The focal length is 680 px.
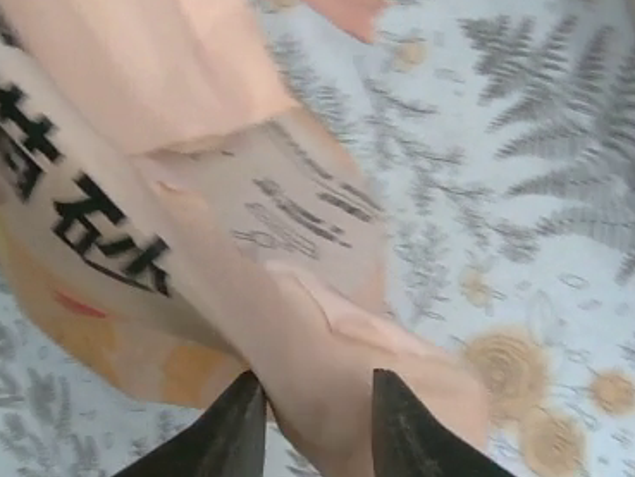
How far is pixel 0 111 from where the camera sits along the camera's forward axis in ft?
0.412

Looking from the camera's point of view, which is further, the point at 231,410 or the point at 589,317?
the point at 589,317

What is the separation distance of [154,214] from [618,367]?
0.850ft

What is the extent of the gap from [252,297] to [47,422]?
20.1 cm

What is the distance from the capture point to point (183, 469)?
0.088m

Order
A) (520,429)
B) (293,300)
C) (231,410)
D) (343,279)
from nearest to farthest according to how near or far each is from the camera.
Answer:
(231,410)
(293,300)
(343,279)
(520,429)

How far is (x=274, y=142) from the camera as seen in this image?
0.622 ft

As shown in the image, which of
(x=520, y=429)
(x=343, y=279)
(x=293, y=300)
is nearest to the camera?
(x=293, y=300)

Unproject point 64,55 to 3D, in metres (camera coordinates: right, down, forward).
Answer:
(-0.056, -0.040, 0.154)

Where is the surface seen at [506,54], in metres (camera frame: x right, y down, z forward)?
(0.087, -0.084, 0.318)

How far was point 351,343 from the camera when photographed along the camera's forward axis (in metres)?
0.144

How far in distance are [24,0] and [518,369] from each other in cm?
24.6

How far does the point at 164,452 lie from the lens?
3.72 inches

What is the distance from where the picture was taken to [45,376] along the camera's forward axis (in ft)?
0.953

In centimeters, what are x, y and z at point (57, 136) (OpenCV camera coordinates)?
(-4.5, -1.7, 12.0)

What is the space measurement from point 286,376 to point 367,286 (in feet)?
0.176

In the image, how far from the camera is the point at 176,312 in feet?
0.435

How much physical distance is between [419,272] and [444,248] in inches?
0.64

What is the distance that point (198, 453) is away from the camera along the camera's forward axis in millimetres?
94

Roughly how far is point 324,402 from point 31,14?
0.105m

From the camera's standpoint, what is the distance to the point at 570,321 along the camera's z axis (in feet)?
1.014

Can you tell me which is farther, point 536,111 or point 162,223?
point 536,111
